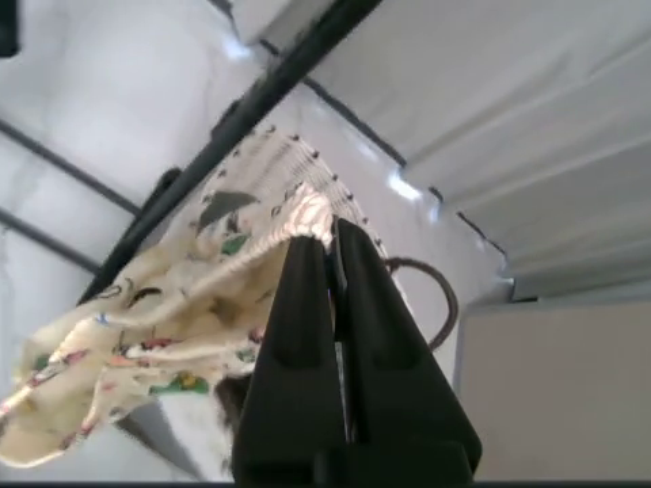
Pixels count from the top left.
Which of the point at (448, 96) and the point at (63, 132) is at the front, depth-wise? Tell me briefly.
The point at (63, 132), it seems.
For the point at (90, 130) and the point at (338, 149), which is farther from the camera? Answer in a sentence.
The point at (338, 149) is farther.
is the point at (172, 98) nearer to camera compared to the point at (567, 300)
Yes.
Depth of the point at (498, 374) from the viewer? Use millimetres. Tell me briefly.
1253 mm.
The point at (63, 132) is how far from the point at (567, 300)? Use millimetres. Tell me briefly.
1293 mm or so.
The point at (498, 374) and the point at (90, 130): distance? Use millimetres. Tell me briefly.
roughly 1185 mm
